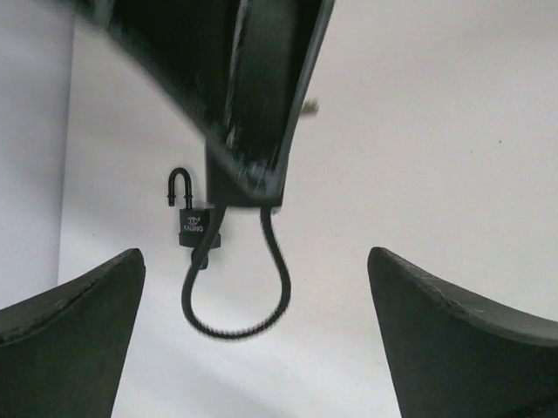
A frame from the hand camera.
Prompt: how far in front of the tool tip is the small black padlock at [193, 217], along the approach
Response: 8.2 in.

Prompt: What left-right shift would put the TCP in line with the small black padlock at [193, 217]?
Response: 3.2 in to the left.

